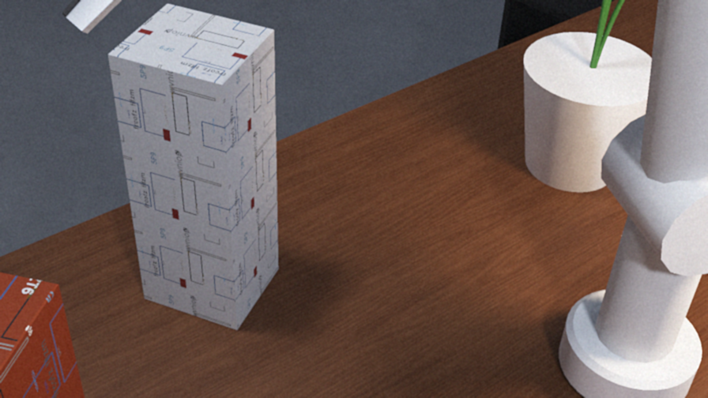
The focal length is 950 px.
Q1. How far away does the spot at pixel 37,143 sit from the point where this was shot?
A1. Roughly 229.3 cm from the viewpoint.

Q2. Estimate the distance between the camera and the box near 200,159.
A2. I'd say 57.2 cm.

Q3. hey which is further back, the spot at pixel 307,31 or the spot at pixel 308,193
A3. It would be the spot at pixel 307,31.

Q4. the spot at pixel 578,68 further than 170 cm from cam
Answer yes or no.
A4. No.

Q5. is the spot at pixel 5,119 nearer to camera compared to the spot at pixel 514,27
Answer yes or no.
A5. No.

